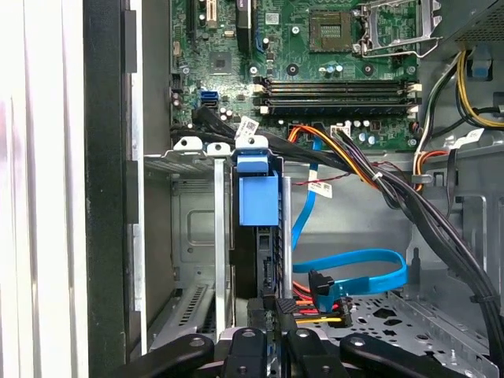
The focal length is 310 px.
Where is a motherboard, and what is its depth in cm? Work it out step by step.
Position in the image: (279, 63)
Opposite edges: (172, 75), (416, 75)
Size in the image = 416 − 172 = 244 px
Physical size ≈ 24.0 cm
Depth = focal length × physical size / size in the image = 310 × 24.0 / 244 = 30.5 cm
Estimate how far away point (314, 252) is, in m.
0.33
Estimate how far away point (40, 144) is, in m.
0.33
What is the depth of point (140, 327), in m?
0.16
